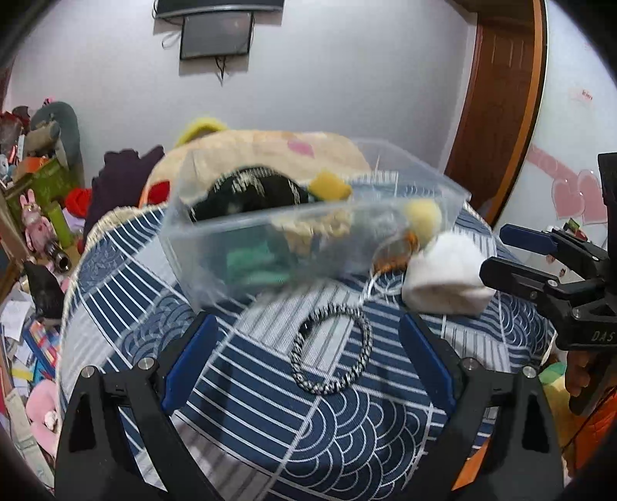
**Question:** Estimate how far the point at [341, 91] lies from the point at [305, 228] in the physical scene. Use millimetres. Format: JSON
**Answer:** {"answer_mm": 1613}

**Question:** What depth does the camera see the point at [305, 228] at (millimetres)? Format: JSON
**Answer:** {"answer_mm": 148}

**Question:** Is distance camera to the point at [341, 91] smaller than 1900 mm? Format: JSON
**Answer:** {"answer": true}

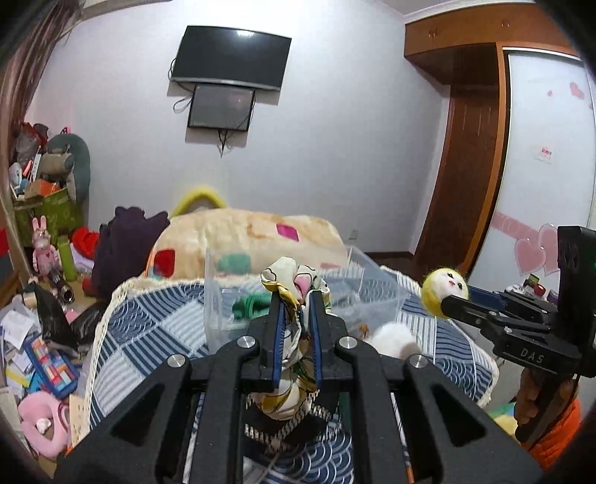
**Question:** Estimate how far the point at [272, 184] lies from the point at [232, 48] in the physical scene. Use millimetres. Format: JSON
**Answer:** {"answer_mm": 1030}

**Question:** What depth does the camera see the point at [374, 219] at (millimetres)? Format: JSON
**Answer:** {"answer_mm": 2058}

**Question:** Is distance camera to the point at [462, 261] smaller than 800 mm? Format: JSON
**Answer:** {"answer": false}

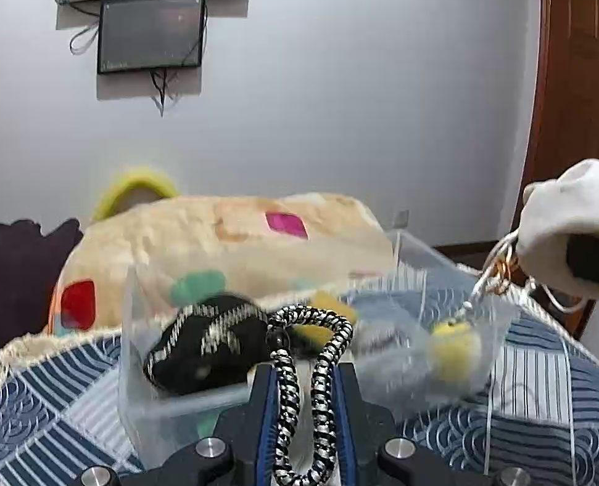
**Question:** Estimate how far the point at [102, 147] lies from the point at [584, 101] in the physical scene. Use millimetres. Format: JSON
**Answer:** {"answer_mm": 2382}

**Question:** What depth does the camera see the point at [127, 448] at (millimetres)? Format: JSON
**Answer:** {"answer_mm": 208}

**Question:** Is distance camera to the point at [144, 276] smaller than 100 mm? Format: JSON
**Answer:** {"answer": false}

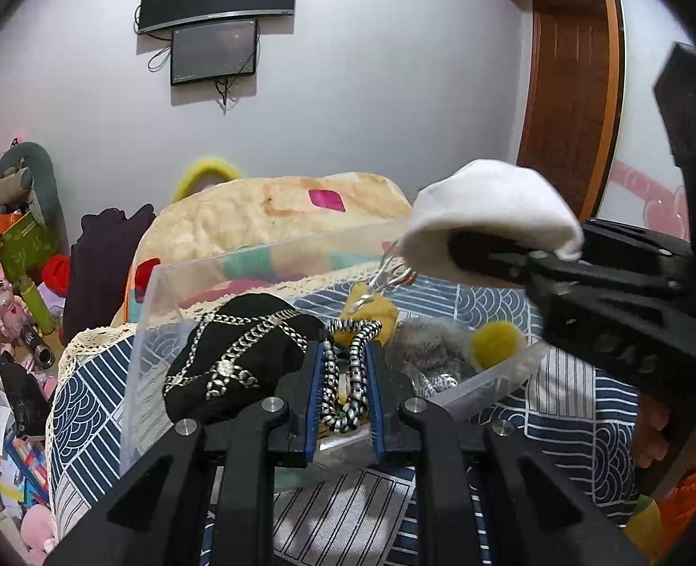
**Question:** Estimate how far the point at [478, 113] lies from the point at [263, 409] in the physical scene. Use millimetres. Format: JSON
**Answer:** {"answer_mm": 2127}

**Question:** What depth does the camera see the point at [344, 523] at (millimetres)? Format: JSON
**Answer:** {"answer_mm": 119}

**Question:** Is distance camera to the point at [448, 382] smaller than 200 mm? Format: JSON
**Answer:** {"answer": true}

